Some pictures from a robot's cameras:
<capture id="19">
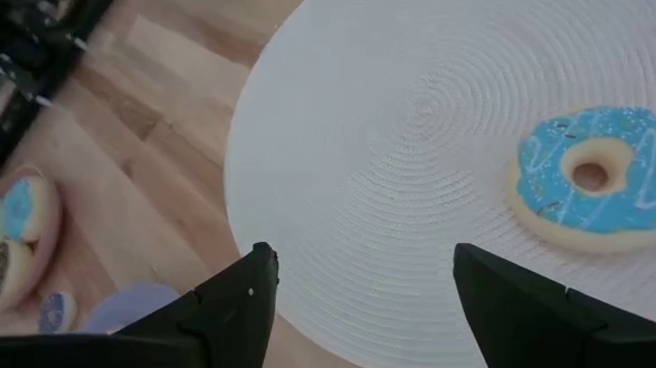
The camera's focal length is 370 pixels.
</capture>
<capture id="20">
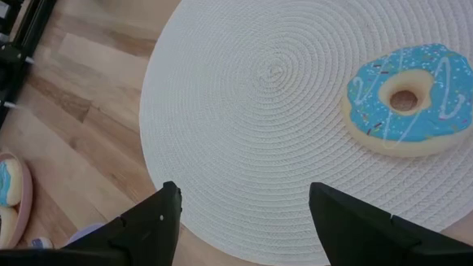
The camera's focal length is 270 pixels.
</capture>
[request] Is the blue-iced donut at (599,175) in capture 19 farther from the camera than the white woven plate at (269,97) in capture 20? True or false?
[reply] false
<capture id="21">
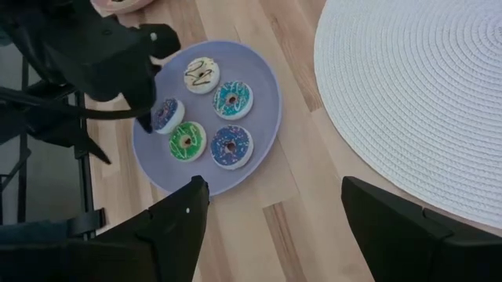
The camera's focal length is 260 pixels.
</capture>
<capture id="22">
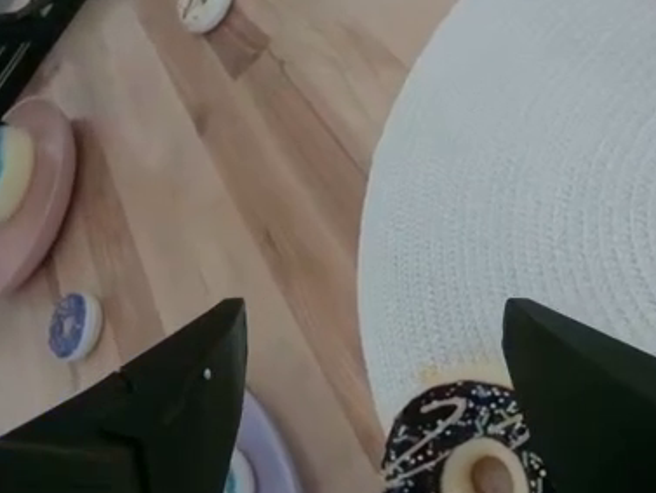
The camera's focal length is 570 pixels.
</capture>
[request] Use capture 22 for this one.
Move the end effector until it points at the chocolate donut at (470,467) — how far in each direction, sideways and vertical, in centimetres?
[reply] right by 4.2 centimetres, then down by 9.5 centimetres
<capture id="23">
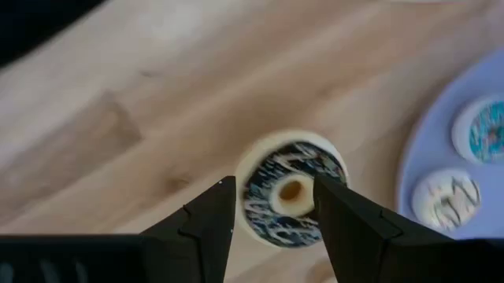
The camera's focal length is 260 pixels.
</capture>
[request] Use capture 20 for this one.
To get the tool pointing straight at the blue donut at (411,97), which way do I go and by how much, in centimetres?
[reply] right by 13.0 centimetres, then up by 2.1 centimetres
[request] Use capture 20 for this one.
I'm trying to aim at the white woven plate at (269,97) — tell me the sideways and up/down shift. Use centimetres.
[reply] right by 3.6 centimetres, then up by 0.8 centimetres
